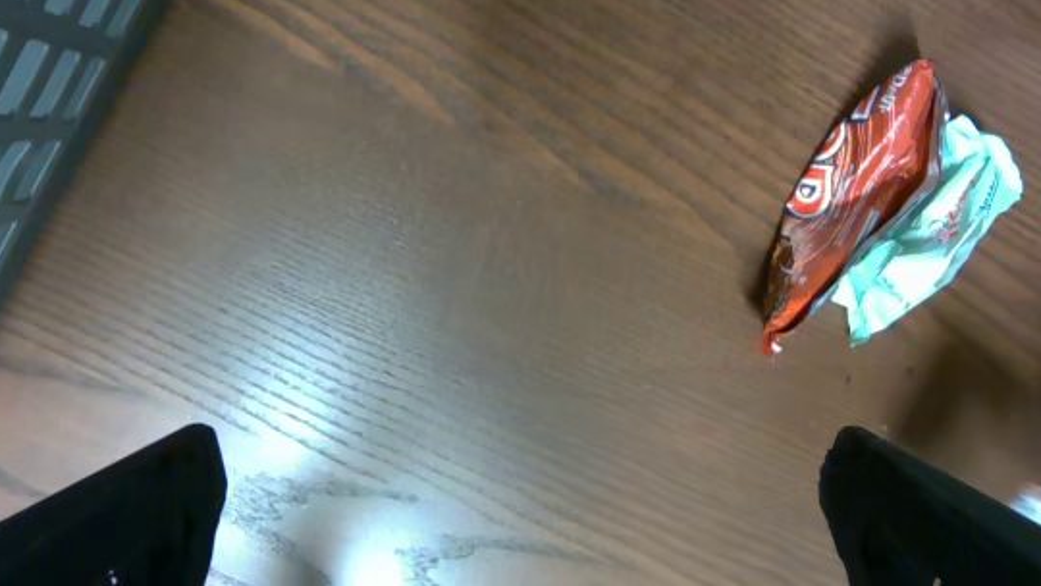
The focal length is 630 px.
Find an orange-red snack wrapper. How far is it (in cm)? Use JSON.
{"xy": [870, 174], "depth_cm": 31.1}
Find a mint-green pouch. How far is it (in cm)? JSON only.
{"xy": [905, 265], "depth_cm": 30.1}
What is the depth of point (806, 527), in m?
0.354
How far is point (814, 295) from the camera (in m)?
0.308
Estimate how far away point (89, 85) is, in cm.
27.0
